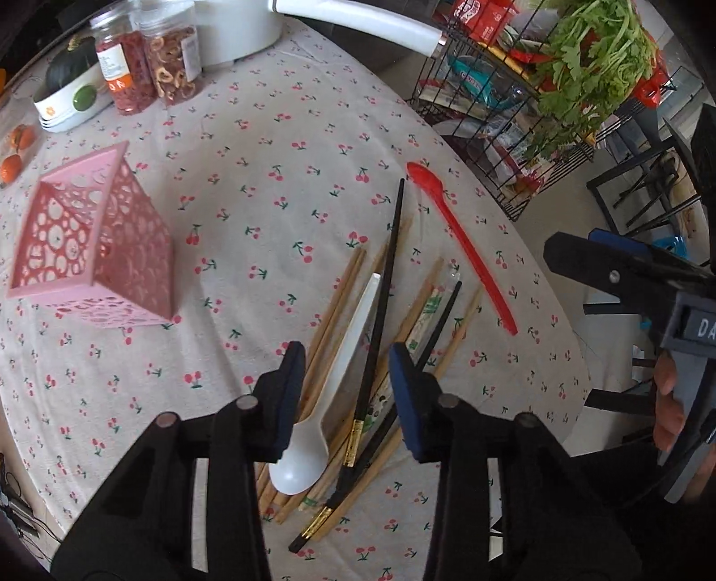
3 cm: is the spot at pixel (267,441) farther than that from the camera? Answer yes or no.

yes

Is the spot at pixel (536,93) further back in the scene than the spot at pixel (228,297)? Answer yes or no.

yes

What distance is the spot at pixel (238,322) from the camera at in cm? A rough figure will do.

~17 cm

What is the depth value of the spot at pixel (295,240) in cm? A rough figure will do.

~20 cm

